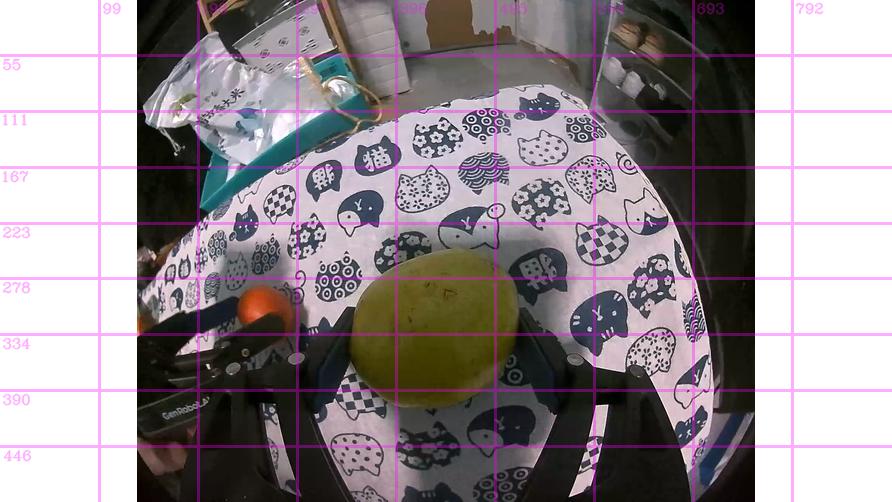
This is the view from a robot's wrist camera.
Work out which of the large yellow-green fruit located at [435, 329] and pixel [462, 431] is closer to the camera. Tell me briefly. the large yellow-green fruit located at [435, 329]
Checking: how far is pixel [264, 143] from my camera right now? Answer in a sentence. It's about 0.306 m away.
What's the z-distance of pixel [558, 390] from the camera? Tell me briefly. Maybe 0.061 m.
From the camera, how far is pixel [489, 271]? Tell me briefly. 0.096 m, roughly.
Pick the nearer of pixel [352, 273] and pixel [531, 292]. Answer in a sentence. Pixel [531, 292] is the nearer one.
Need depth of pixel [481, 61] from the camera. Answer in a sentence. Its depth is about 0.959 m.
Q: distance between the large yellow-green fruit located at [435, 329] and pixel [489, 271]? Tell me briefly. Around 0.033 m.
